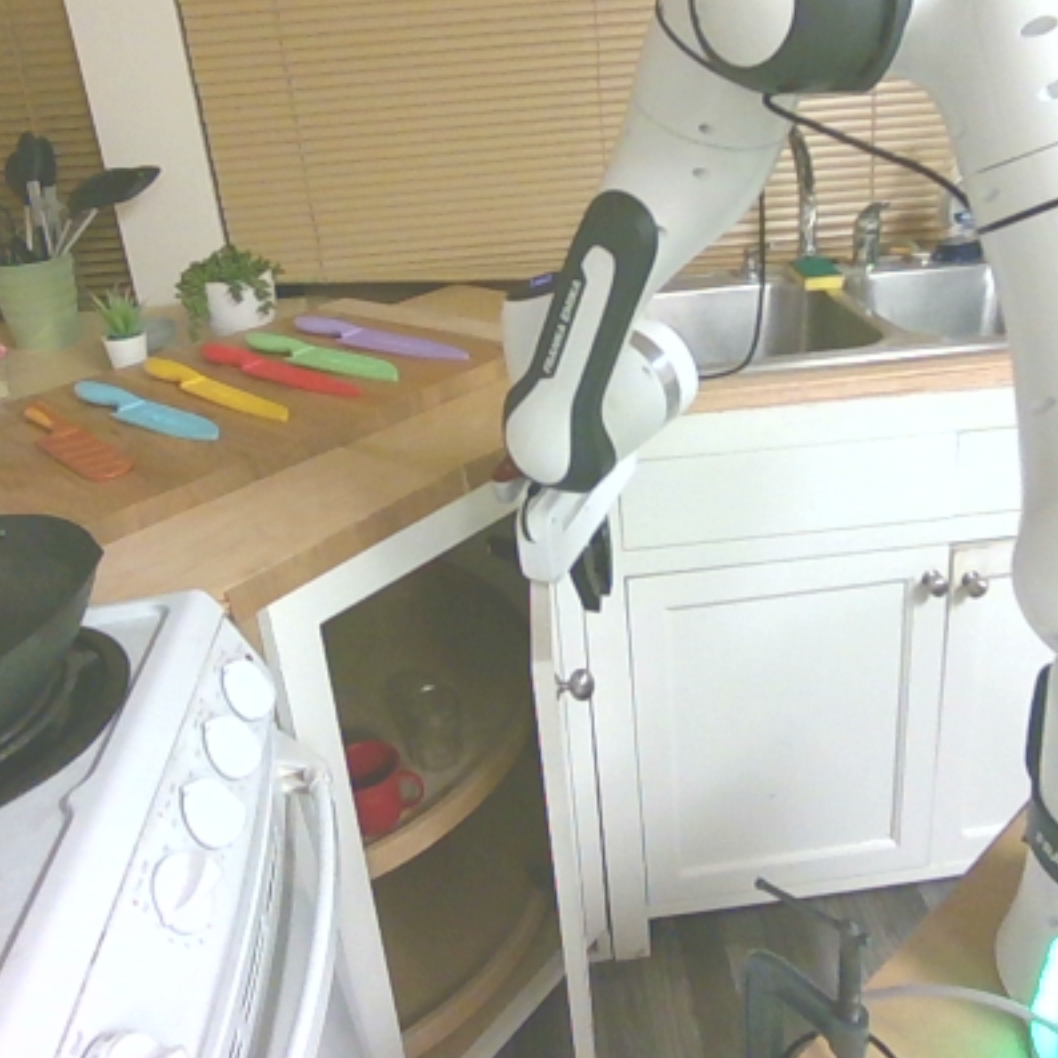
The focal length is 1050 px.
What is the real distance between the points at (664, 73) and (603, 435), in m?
0.27
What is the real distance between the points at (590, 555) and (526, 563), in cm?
9.7
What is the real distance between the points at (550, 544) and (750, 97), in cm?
44.0
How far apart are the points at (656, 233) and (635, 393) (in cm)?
16.5
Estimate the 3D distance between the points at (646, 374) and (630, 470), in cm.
24.9
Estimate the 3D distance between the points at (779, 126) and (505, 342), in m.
0.33
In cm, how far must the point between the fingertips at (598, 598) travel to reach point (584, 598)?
2.7
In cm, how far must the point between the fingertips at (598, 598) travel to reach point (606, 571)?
3.1
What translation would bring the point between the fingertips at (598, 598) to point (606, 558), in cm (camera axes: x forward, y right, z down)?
-1.8, 0.8, -4.3
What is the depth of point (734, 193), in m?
0.70
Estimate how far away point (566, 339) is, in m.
0.76
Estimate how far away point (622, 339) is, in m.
0.74
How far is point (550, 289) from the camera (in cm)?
88.8
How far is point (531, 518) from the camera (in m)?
0.93
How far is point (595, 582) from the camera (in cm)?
104.4
